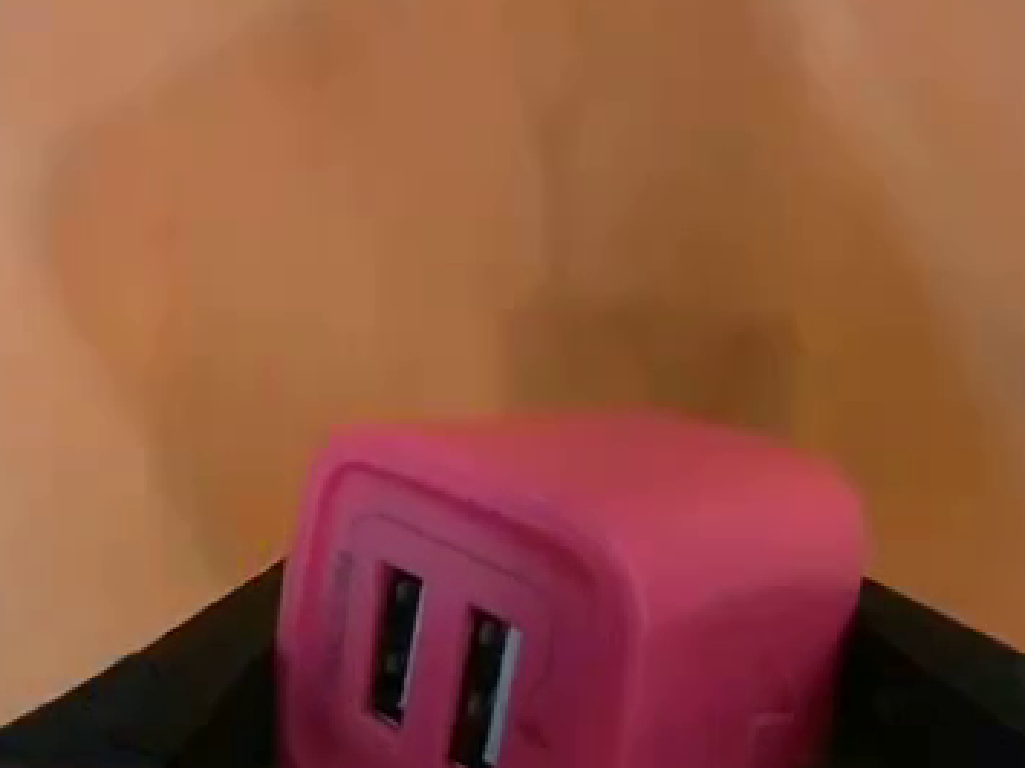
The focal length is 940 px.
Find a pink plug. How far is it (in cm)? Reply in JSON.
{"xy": [567, 601], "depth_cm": 6.9}
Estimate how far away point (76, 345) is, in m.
0.132
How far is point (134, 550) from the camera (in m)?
0.135
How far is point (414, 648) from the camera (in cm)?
7.4
